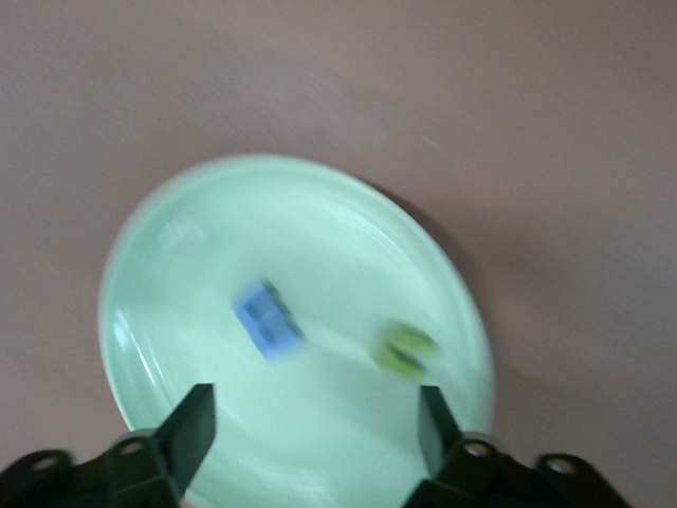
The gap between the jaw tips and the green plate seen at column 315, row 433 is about 7 centimetres.
